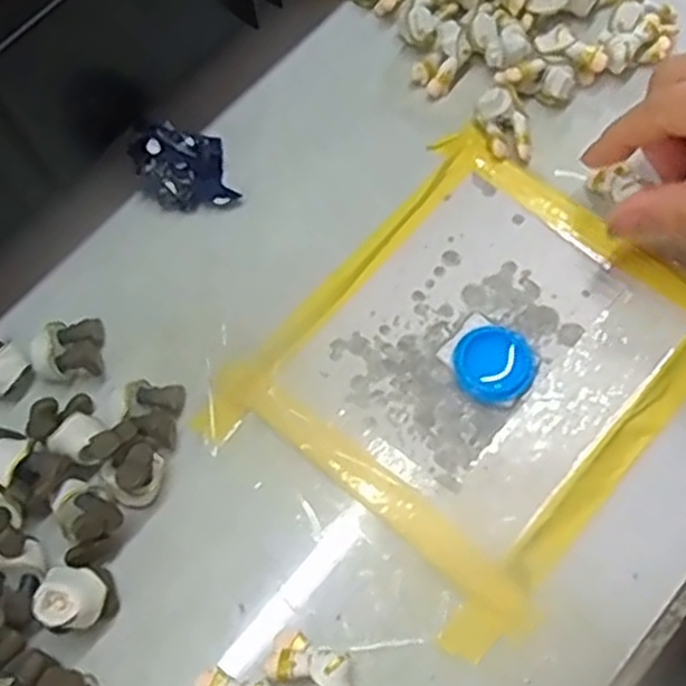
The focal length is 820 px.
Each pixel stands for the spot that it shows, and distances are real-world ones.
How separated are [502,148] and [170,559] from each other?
0.693ft

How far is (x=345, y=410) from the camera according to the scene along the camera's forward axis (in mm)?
310

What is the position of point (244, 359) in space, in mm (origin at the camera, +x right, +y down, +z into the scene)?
(-39, 6, 322)

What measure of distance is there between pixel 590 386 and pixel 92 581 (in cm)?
19.0

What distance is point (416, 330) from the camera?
1.053 ft

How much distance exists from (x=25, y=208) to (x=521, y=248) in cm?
21.6

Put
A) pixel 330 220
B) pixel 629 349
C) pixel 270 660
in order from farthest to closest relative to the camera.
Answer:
pixel 330 220 → pixel 629 349 → pixel 270 660

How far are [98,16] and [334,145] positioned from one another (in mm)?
117

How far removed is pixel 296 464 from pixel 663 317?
149mm

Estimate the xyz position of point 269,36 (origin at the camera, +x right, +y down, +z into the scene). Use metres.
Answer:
(-0.035, -0.145, 0.387)

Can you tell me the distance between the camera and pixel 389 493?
297 millimetres

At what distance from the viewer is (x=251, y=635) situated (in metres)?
0.283

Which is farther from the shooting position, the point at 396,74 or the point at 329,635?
the point at 396,74

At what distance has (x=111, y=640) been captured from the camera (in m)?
0.284

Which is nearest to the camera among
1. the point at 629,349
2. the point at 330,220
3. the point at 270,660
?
the point at 270,660

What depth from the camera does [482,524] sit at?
291mm

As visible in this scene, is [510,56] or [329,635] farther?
[510,56]

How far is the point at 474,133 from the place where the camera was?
1.159 ft

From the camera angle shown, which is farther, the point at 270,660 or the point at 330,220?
the point at 330,220

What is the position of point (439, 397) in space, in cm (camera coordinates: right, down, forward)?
(3.6, 2.0, 31.0)

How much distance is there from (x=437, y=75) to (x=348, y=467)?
0.584 ft

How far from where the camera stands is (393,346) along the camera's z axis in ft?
1.045

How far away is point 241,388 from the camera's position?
31.7cm
